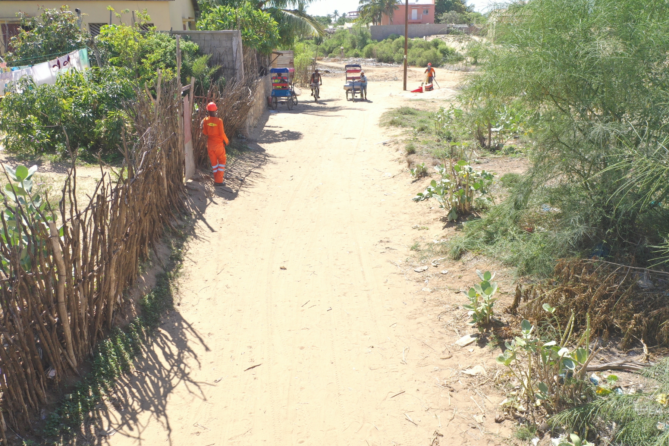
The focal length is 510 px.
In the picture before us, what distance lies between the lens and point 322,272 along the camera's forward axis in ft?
19.6

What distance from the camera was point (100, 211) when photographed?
13.5 feet

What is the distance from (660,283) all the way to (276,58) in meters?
18.7

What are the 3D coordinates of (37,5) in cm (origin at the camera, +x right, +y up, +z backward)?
(-912, 668, -1578)

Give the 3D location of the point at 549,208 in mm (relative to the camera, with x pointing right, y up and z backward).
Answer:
(2569, 171, -6108)

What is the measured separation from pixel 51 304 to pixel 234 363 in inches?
59.3

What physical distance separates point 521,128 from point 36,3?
1485 cm

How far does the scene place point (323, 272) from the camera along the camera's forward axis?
6.00 m

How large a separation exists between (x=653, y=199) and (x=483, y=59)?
2.78 meters

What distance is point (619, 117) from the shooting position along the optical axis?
496cm

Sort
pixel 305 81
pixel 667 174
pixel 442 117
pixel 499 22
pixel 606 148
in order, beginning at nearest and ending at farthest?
pixel 667 174 → pixel 606 148 → pixel 499 22 → pixel 442 117 → pixel 305 81

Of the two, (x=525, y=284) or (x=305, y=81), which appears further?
(x=305, y=81)

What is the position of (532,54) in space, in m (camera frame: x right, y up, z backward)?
(2.01, 1.72, -5.22)

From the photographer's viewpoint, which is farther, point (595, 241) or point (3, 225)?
point (595, 241)

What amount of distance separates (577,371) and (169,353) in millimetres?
3236

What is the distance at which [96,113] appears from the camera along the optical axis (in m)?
9.34

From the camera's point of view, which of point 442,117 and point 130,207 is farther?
point 442,117

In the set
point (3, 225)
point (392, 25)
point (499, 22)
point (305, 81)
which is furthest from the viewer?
point (392, 25)

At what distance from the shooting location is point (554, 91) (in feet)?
17.5

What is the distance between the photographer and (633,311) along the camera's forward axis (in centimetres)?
428

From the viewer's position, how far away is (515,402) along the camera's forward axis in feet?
12.1

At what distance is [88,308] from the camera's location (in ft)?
13.5

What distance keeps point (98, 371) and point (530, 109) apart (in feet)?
17.1
